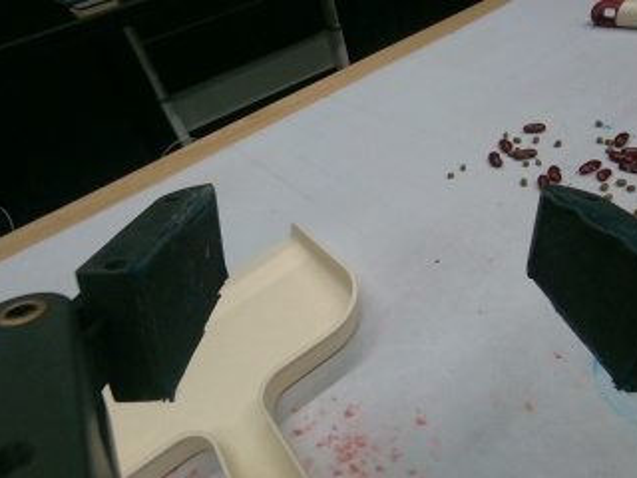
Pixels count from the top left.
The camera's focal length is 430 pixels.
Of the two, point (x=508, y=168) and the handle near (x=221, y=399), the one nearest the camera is the handle near (x=221, y=399).
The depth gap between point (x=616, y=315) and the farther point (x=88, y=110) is 149 cm.
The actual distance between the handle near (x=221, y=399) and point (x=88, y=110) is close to 162 cm.
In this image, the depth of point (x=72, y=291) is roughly 32 cm.
